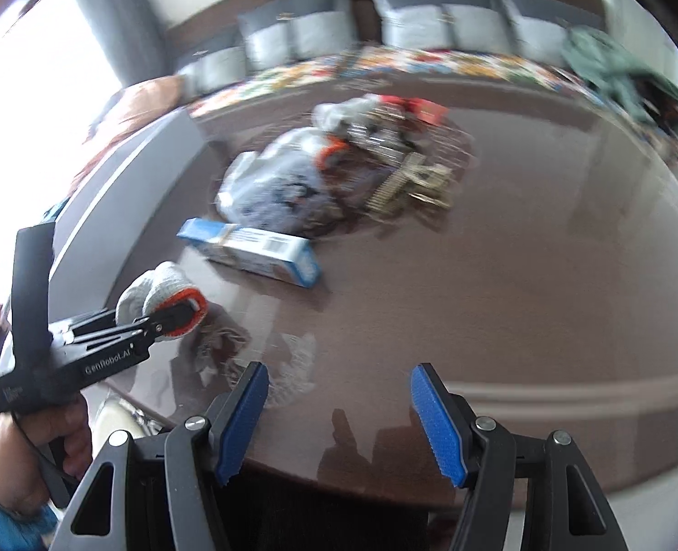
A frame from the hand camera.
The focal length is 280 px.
Q1. please estimate depth for the spot at pixel <450, 447>
In cm, please. Digits only.
A1. 7.2

Q2. In this photo, does the spot at pixel <278, 109> lie less than 120 cm from the point the shot was taken from?
A2. yes

Q3. distance from the spot at pixel <450, 447> to the spot at pixel <278, 109>, in cm? Digits only.
A3. 60.2

